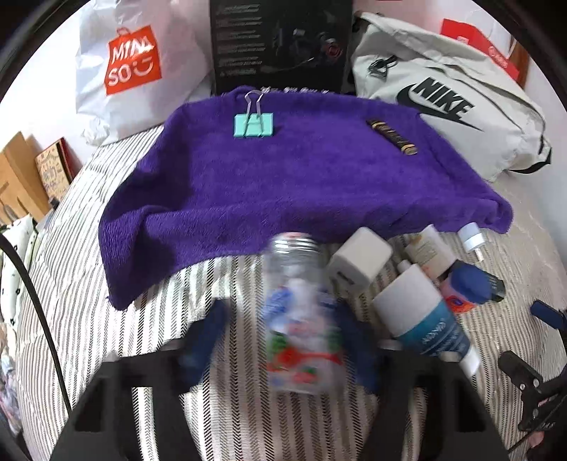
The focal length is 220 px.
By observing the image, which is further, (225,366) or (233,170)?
(233,170)

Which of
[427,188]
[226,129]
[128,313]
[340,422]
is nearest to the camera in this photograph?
[340,422]

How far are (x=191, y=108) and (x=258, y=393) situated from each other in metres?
0.294

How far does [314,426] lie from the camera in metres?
0.084

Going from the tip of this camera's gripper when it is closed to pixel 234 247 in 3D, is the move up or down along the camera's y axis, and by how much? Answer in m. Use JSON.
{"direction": "up", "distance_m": 0.034}

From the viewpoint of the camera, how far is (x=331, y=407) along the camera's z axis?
9.0 centimetres

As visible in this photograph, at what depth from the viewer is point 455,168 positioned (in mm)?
183

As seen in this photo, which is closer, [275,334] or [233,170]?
[275,334]

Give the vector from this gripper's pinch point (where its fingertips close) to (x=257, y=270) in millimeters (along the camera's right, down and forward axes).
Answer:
(-14, -19, 6)

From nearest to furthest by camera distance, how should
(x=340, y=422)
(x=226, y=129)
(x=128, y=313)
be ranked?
(x=340, y=422)
(x=128, y=313)
(x=226, y=129)

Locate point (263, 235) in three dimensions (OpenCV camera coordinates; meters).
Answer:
(-0.010, -0.006, 0.126)

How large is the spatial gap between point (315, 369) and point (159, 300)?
0.103 meters

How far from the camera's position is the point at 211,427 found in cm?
8.2

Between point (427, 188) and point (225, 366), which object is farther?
point (427, 188)

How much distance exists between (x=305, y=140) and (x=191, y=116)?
5.62 inches

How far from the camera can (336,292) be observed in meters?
0.129

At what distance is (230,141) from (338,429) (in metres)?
0.261

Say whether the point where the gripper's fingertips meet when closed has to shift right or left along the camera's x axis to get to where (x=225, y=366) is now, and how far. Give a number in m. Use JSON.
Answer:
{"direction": "left", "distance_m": 0.030}

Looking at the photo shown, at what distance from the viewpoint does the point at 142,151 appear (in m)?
0.224

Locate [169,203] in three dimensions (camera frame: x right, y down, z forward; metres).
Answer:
(-0.084, -0.032, 0.149)

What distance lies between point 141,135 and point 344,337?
35.7 centimetres

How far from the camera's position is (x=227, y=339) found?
0.112 meters

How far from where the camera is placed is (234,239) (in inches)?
4.99

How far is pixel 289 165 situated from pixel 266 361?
15.8cm

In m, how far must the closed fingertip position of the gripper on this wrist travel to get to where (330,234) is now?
0.052

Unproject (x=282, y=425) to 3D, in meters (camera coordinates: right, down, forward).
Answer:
(0.001, 0.093, 0.085)

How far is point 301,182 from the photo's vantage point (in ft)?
0.573
